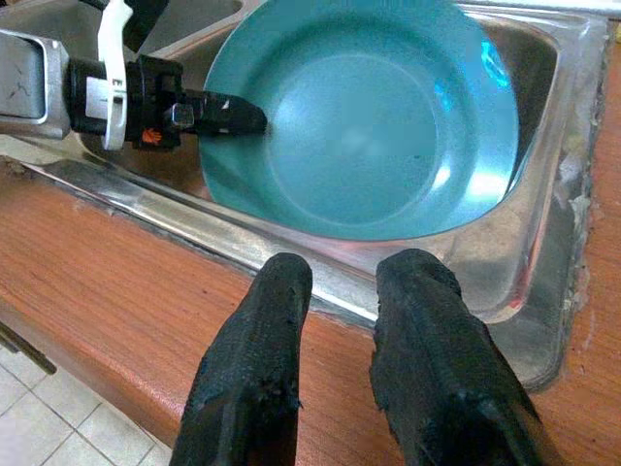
Operator: Answer this for the image: the surface at (507, 299) closer to the camera than the surface at (313, 432)? Return a boolean.
Robot: false
Operator: Answer this for the image: the surface at (133, 305) closer to the camera than the surface at (455, 173)? Return a boolean.
Robot: true
Operator: Answer this for the image: the surface at (99, 180) closer to the camera than the surface at (341, 218)? Return a boolean.
Robot: true
Operator: How far is the surface at (133, 305) located from the surface at (341, 218), in centimetres? Digits only.
Robot: 15.8
Operator: What's the z-distance of the surface at (216, 186) from the camera, in centimetres? Digits only.
Robot: 28.6
Operator: How far is it from the surface at (455, 173) over to the surface at (507, 299), in centimetres? Digits only.
Robot: 14.2
